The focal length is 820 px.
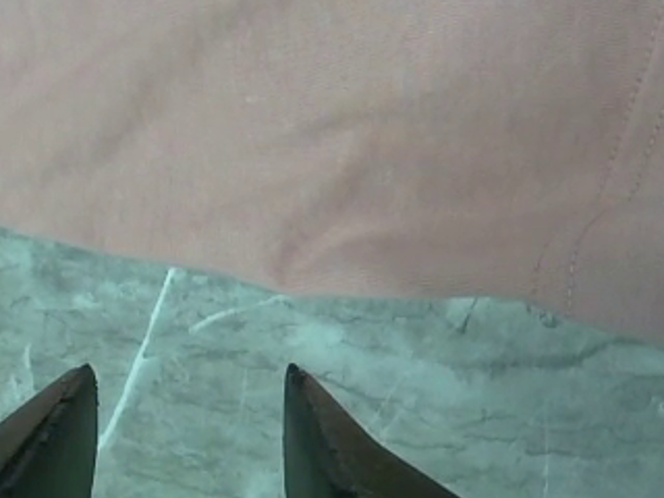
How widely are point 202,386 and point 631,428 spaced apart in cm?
11.6

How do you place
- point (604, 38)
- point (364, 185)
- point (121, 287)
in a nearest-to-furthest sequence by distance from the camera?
point (604, 38) < point (364, 185) < point (121, 287)

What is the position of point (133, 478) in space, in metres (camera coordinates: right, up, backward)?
(-0.066, -0.076, -0.262)

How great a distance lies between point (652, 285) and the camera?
19.2 centimetres

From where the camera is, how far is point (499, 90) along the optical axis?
0.625 ft

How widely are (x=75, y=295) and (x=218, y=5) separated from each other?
0.329ft

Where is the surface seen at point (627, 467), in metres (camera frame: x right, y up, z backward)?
(0.071, -0.053, -0.207)

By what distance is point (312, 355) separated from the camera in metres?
0.23

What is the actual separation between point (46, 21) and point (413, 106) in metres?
0.11

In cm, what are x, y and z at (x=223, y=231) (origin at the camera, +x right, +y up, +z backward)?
(-3.0, 0.5, -22.3)

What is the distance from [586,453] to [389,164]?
8.6 centimetres

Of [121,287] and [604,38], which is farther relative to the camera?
[121,287]

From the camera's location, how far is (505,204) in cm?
19.7

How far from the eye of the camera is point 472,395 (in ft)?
0.70

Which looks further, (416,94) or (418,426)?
(418,426)

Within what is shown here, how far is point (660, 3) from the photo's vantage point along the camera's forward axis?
0.579ft

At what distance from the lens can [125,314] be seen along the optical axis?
0.796 feet

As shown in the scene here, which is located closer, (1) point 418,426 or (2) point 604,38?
(2) point 604,38

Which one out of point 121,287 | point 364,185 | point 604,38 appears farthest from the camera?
point 121,287

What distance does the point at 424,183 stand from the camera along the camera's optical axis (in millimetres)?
202

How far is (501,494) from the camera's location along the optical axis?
0.22 m

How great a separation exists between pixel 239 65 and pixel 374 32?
3.6 cm

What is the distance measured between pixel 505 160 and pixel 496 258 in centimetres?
2.4
